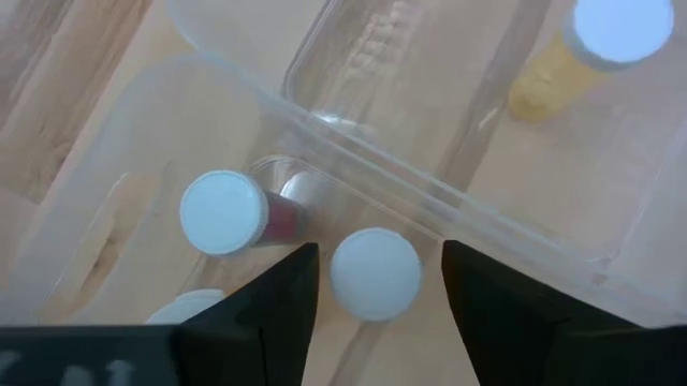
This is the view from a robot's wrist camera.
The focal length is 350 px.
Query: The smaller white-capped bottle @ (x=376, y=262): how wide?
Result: approximately 26 mm
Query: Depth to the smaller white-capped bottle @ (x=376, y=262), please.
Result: approximately 99 mm
